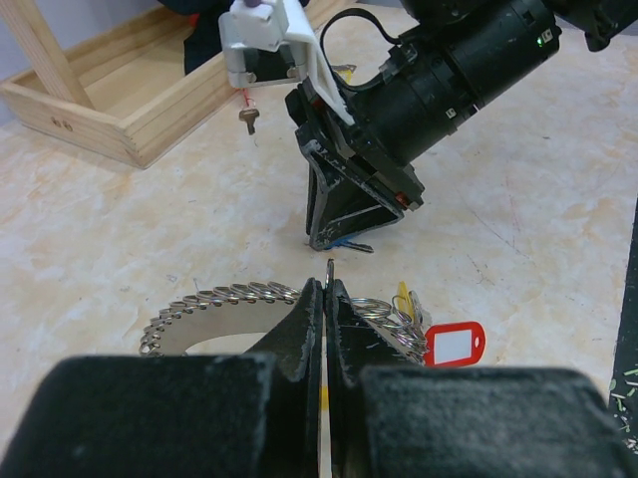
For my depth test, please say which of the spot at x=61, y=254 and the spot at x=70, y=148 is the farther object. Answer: the spot at x=70, y=148
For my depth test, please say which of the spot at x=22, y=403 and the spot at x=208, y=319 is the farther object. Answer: the spot at x=22, y=403
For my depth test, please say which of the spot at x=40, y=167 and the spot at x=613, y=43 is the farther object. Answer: the spot at x=613, y=43
